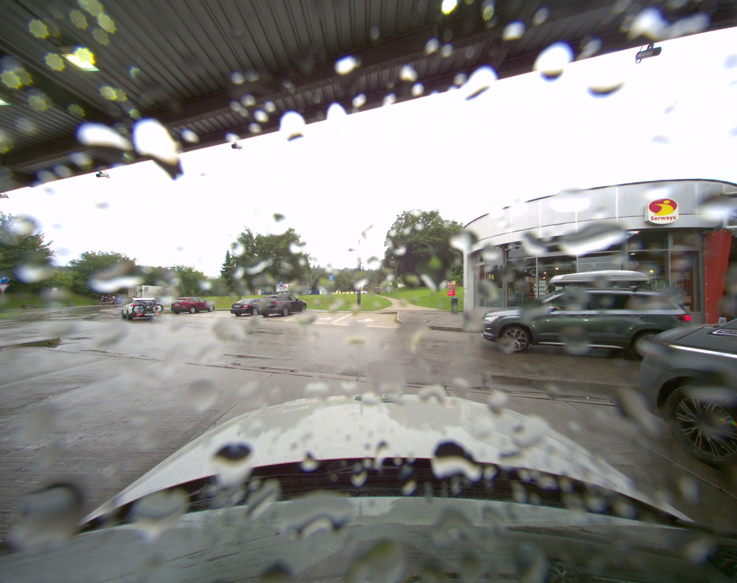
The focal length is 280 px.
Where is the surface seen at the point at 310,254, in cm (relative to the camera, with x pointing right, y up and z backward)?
(-1280, 698, -5540)

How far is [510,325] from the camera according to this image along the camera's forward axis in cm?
704

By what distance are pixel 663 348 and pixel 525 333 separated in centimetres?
409

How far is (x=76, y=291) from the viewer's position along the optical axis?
169ft

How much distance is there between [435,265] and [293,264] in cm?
2695

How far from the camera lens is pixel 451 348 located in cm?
753

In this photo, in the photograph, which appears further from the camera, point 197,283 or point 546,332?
point 197,283

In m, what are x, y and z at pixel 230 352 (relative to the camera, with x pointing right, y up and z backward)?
(-3.83, -1.65, -7.38)

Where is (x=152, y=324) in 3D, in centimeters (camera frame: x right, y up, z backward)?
(-1507, -231, -1883)

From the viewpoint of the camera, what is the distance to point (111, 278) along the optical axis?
183ft

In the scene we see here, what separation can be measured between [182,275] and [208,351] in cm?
7599

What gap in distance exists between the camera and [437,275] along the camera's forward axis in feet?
138

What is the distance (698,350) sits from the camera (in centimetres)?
245

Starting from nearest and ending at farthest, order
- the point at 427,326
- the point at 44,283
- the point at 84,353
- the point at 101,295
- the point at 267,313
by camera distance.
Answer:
the point at 84,353, the point at 427,326, the point at 267,313, the point at 44,283, the point at 101,295

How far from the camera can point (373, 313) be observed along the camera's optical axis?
1976 cm

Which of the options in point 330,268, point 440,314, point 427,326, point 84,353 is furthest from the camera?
point 330,268

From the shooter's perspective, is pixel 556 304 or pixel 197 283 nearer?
pixel 556 304

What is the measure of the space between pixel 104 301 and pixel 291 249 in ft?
119

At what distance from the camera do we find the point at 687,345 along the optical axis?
2597mm

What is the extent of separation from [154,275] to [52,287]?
4097 cm

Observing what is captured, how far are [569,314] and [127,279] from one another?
259 feet

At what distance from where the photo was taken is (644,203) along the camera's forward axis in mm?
10458

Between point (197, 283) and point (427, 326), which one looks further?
point (197, 283)
